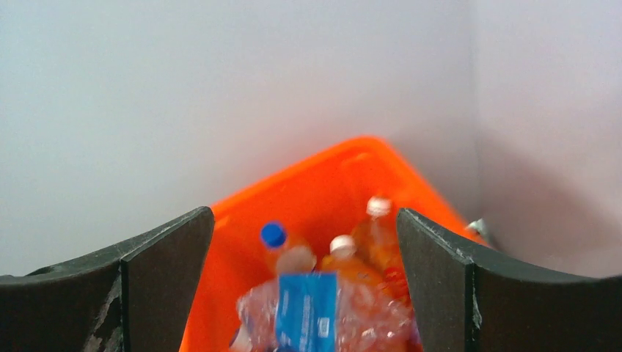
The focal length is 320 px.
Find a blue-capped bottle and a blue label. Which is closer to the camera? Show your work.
Blue-capped bottle: pixel (290, 257), depth ≈ 46.1 cm
Blue label: pixel (307, 290), depth ≈ 35.0 cm
Comparison: 35.0 < 46.1
Closer: blue label
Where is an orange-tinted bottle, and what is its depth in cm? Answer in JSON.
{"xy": [374, 236], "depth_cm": 45.7}
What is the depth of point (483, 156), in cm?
59.2
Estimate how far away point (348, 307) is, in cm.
33.5
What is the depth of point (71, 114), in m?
0.409
